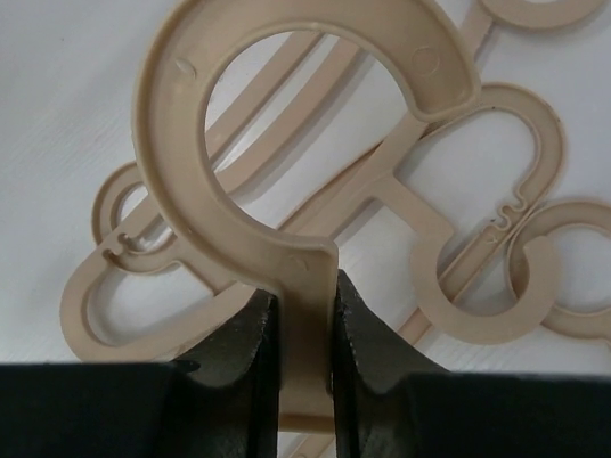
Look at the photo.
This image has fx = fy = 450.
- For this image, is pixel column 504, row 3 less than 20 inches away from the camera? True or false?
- true
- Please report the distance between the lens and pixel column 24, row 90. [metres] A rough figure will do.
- about 0.34 metres
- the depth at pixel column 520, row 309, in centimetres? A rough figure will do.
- about 24 centimetres
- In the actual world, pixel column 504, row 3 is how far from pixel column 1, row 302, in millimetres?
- about 396 millimetres
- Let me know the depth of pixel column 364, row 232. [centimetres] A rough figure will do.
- about 27 centimetres
